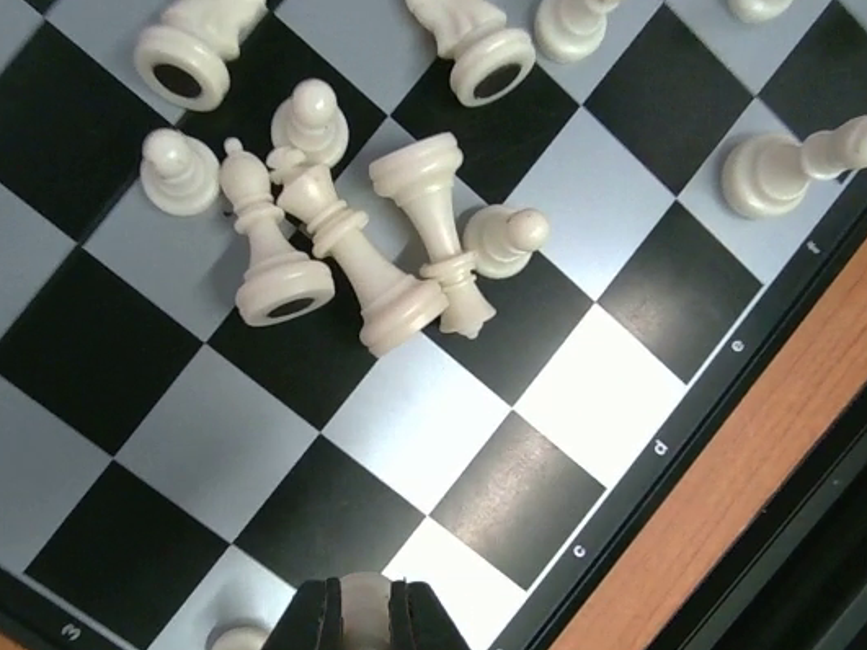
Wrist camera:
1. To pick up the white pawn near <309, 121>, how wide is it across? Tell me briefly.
The white pawn near <309, 121> has a width of 0.6 inches.
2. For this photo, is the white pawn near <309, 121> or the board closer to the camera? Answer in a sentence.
Comparing the white pawn near <309, 121> with the board, the nearer to the camera is the white pawn.
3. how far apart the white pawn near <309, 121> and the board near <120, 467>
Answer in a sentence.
Taking depth into account, the white pawn near <309, 121> and the board near <120, 467> are 3.2 inches apart.
